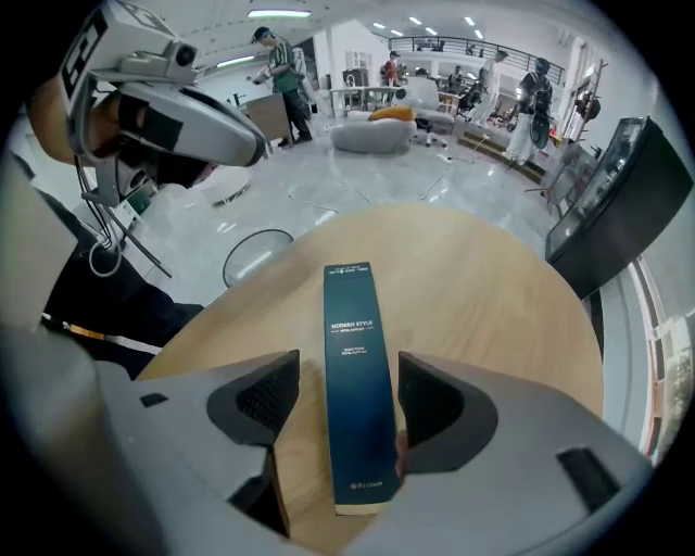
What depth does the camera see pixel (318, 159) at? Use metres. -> Approximately 1.460 metres
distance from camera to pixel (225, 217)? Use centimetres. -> Approximately 101.7 centimetres
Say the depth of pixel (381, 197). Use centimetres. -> Approximately 99.2 centimetres
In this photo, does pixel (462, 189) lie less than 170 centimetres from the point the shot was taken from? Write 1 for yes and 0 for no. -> 1
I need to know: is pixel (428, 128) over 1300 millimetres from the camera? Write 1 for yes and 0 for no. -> 1
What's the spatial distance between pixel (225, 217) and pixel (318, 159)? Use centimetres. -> Approximately 106.7 centimetres
